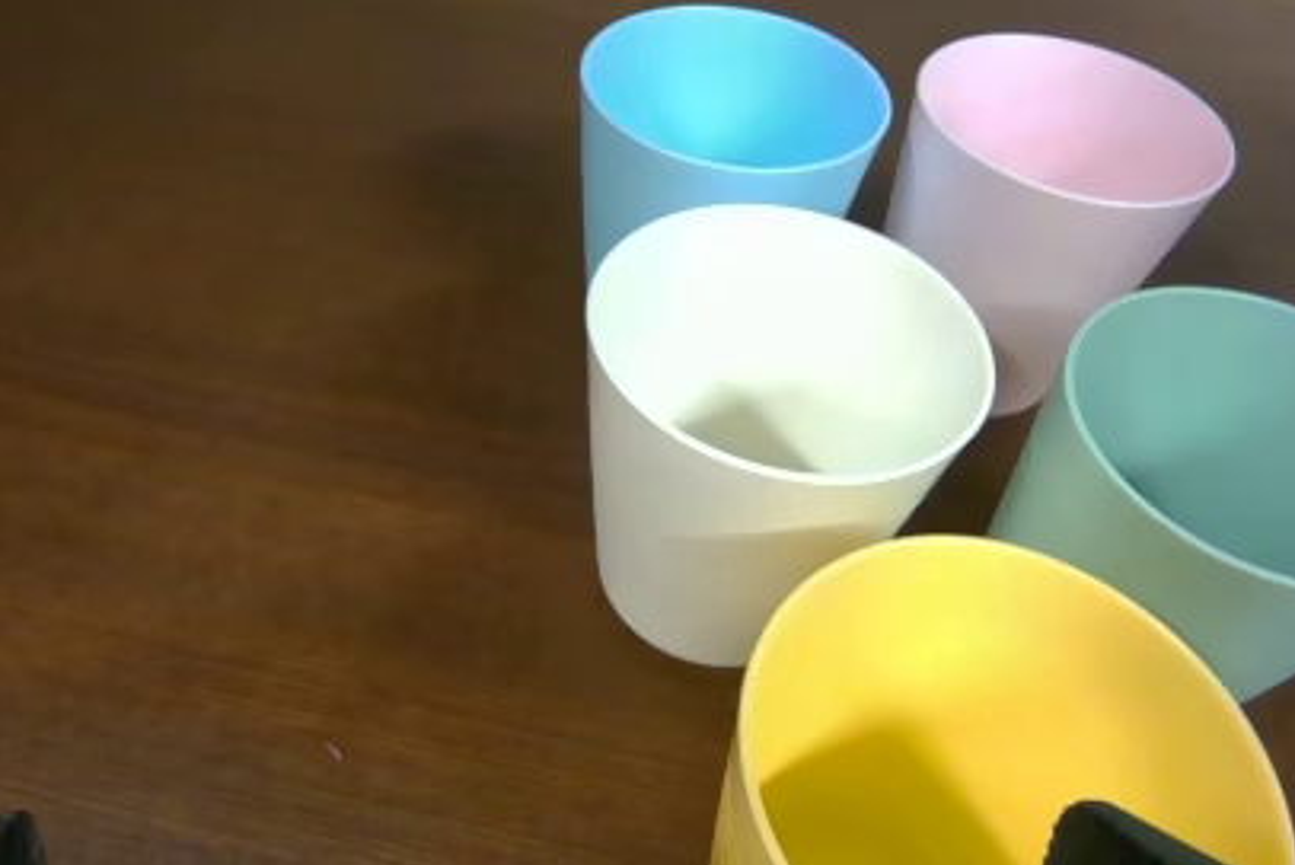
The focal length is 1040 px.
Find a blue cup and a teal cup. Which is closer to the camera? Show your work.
Blue cup: at (732, 100), depth ≈ 28.5 cm
Teal cup: at (1255, 473), depth ≈ 23.1 cm
Comparison: 23.1 < 28.5
Closer to the camera: teal cup
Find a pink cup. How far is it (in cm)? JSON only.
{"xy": [1057, 234], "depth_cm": 23.8}
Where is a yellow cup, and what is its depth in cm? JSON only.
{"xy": [974, 691], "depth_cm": 18.4}
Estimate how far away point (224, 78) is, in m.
0.40
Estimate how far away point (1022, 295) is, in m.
0.26
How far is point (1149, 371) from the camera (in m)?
0.22
